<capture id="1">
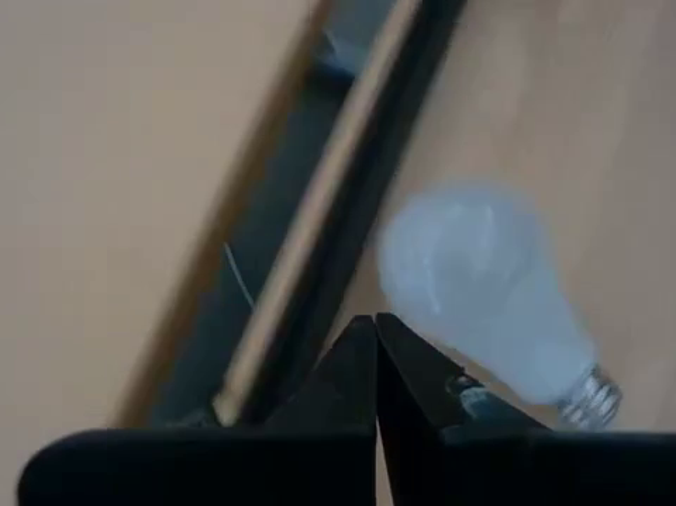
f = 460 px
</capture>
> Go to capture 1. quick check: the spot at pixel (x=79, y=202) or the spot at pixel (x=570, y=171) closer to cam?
The spot at pixel (x=570, y=171)
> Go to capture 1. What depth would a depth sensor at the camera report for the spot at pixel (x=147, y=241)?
About 21.5cm
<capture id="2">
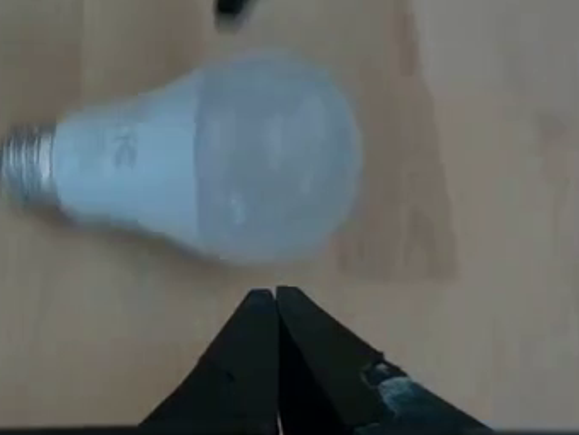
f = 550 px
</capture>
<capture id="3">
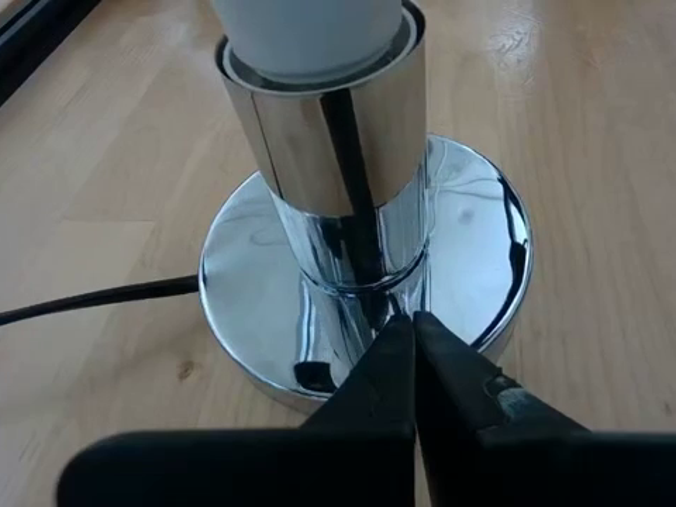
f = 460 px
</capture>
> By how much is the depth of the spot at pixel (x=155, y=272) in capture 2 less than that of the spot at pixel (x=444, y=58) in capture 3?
2.9cm
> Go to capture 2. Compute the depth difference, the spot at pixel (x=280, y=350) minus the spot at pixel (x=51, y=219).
About -8.5cm
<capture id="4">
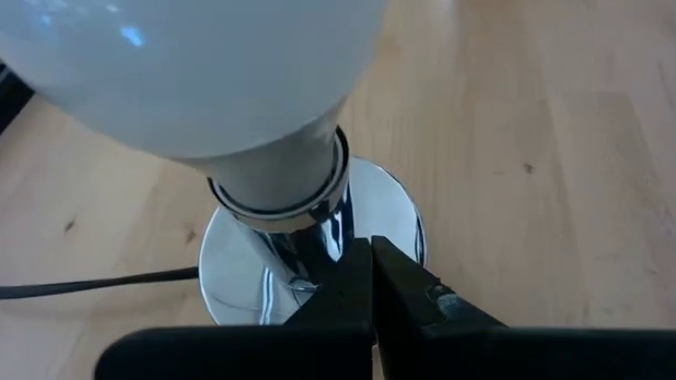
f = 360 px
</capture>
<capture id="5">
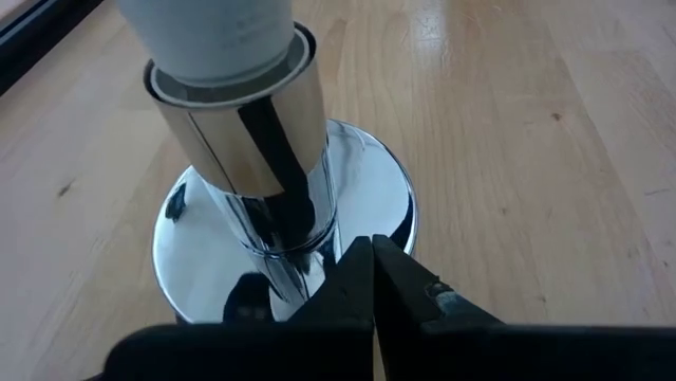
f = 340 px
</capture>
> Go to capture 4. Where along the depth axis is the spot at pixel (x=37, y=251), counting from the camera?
About 18.1cm
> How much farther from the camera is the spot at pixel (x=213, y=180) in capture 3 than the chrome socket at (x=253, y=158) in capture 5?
11.1cm
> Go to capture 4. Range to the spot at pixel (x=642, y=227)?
About 15.8cm
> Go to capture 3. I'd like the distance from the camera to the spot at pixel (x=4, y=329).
About 15.1cm
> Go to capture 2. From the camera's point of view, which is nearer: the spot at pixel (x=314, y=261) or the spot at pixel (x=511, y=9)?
The spot at pixel (x=314, y=261)
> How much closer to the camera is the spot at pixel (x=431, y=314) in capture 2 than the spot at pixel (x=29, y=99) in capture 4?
5.7cm
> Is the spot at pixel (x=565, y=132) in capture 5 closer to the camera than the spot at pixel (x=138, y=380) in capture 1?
Yep
